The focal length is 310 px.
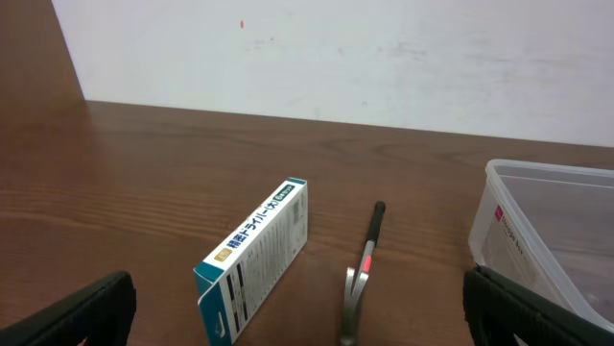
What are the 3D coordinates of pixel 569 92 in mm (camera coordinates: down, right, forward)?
(-137, 444, 524)

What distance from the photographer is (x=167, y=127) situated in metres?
0.570

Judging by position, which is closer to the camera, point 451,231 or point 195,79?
point 451,231

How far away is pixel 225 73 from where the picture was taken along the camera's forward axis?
58.9cm

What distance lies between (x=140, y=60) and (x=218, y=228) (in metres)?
0.435

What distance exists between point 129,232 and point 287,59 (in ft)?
1.247

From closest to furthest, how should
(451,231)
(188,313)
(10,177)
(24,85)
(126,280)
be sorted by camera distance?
1. (126,280)
2. (188,313)
3. (451,231)
4. (10,177)
5. (24,85)

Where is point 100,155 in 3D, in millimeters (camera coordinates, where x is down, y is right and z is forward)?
(-28, -323, 478)

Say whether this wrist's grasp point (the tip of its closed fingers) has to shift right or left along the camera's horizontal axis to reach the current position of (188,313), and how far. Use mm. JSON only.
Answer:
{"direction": "left", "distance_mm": 102}

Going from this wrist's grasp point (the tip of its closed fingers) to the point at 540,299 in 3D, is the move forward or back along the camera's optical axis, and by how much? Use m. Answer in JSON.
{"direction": "back", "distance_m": 0.023}

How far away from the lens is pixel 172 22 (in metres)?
0.551

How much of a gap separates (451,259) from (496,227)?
0.073 m

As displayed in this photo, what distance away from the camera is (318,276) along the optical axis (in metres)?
0.304

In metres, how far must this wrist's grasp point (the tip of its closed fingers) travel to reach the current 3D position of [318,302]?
0.203

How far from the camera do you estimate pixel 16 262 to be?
30.0 centimetres

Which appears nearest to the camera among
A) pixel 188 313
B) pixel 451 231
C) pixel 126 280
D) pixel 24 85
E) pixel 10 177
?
pixel 126 280

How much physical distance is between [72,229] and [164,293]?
0.153 meters

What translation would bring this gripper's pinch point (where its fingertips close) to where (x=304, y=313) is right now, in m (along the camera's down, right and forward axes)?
(0.088, -0.003, 0.175)

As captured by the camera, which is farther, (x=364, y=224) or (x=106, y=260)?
(x=364, y=224)

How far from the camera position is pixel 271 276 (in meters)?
0.279

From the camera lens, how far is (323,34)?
0.526 m

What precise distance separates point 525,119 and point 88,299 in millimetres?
672

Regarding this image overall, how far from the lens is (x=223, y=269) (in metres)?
0.209

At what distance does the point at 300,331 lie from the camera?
25.6 cm

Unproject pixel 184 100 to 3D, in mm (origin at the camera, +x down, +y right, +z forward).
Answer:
(-149, -253, 634)

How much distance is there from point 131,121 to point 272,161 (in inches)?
12.06

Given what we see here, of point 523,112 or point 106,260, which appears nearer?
point 106,260
